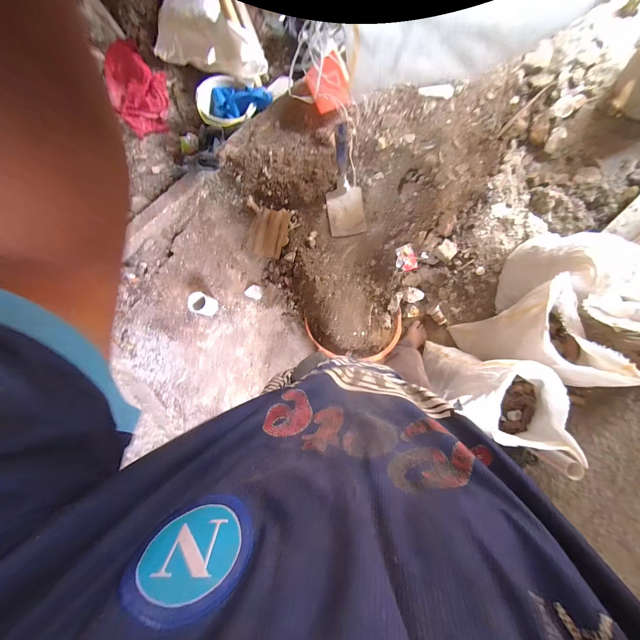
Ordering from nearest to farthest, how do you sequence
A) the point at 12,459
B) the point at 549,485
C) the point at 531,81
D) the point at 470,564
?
the point at 12,459 → the point at 470,564 → the point at 549,485 → the point at 531,81

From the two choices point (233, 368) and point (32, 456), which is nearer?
point (32, 456)

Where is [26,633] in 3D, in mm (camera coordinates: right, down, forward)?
(-114, 122, 106)

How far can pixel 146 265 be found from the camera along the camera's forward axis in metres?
1.346

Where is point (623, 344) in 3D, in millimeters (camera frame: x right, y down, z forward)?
(1105, 88, 996)

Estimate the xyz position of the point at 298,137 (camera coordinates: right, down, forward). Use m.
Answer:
(-0.099, -0.847, 1.268)

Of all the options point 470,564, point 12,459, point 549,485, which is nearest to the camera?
point 12,459

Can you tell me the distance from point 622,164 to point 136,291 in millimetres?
2362

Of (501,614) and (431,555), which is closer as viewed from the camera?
(501,614)

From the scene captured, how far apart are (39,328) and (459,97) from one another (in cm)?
161.6

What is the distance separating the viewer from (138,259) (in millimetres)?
1330

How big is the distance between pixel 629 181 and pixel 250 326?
1.888 meters

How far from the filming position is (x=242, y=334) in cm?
136.8

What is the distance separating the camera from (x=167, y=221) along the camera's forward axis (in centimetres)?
129.7

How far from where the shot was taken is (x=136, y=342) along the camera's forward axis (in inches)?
52.10

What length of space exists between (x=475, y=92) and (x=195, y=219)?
1.373 metres

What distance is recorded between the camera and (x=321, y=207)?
1.319 metres

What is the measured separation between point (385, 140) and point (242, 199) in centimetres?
69.6

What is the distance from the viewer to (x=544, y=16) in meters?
0.276

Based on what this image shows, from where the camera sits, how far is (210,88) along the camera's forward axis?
3.948 feet

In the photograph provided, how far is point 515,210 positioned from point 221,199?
4.398 ft

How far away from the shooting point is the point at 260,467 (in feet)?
0.648
